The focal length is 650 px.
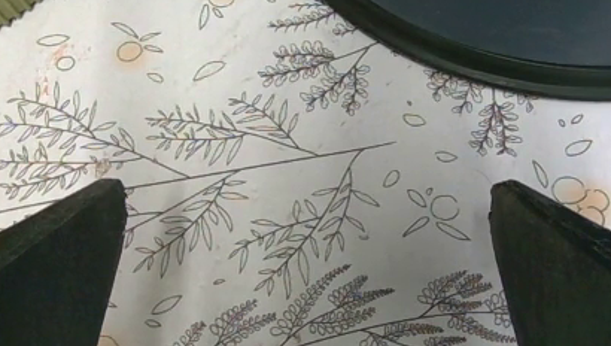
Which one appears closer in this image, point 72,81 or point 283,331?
point 283,331

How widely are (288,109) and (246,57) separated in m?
0.024

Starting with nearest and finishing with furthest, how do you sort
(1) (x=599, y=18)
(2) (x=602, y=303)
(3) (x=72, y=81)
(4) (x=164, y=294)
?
(2) (x=602, y=303)
(1) (x=599, y=18)
(4) (x=164, y=294)
(3) (x=72, y=81)

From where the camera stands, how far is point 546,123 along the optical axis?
0.197 m

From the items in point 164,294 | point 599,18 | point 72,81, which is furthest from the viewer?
point 72,81

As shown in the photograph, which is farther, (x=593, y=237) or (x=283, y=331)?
(x=283, y=331)

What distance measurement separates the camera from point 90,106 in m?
0.211

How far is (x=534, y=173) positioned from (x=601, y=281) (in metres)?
0.101

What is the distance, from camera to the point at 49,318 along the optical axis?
0.366ft

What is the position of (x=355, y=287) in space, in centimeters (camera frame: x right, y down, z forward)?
(1.4, 3.2, 18.5)

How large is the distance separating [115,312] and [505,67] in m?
0.137

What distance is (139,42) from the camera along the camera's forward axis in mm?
218

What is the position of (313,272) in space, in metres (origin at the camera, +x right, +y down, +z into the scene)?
(0.002, 0.028, 0.188)

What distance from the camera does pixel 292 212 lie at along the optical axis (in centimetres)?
19.4

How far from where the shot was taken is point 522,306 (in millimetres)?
131

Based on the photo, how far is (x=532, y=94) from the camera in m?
0.200

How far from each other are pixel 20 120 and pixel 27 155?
0.014 m

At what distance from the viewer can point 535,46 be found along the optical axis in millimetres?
186

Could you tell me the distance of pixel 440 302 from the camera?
0.182m

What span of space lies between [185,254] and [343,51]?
0.082 meters

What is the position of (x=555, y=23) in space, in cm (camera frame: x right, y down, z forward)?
(6.8, -4.1, 17.2)

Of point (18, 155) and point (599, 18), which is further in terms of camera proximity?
point (18, 155)

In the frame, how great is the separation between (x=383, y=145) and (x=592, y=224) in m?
0.090
